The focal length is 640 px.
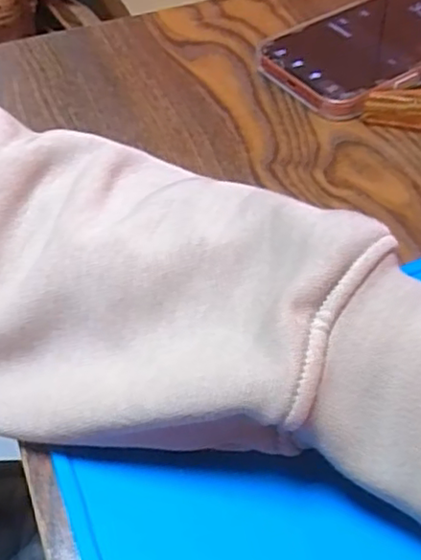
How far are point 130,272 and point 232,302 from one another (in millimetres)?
35

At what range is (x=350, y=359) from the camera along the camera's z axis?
183mm

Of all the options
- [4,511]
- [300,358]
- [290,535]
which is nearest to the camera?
[300,358]

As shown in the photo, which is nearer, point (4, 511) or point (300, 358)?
point (300, 358)

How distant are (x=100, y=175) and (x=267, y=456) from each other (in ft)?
0.393

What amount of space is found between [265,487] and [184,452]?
30mm

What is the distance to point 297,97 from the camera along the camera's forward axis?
36.9cm

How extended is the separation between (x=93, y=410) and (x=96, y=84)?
251 millimetres

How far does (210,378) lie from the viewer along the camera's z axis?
18.5 cm

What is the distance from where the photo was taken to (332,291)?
0.616 ft

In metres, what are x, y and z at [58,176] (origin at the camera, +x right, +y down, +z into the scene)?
(-0.056, -0.038, 0.246)

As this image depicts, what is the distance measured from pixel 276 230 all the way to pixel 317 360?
4.9 centimetres

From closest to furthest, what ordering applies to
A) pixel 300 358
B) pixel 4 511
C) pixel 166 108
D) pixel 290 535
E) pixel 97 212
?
1. pixel 300 358
2. pixel 290 535
3. pixel 97 212
4. pixel 166 108
5. pixel 4 511

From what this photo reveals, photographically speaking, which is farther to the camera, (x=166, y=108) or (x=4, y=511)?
(x=4, y=511)

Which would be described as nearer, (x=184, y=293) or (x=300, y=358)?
(x=300, y=358)

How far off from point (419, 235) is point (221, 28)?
0.222 metres

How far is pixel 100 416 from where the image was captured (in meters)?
0.199

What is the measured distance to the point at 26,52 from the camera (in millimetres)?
424

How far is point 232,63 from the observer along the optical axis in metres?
0.401

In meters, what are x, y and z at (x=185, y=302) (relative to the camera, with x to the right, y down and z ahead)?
(-0.008, 0.008, 0.210)

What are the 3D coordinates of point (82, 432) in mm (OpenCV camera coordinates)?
(-41, 49, 206)

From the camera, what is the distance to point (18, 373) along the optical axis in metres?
0.229

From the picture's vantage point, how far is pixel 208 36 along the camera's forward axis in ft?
1.403
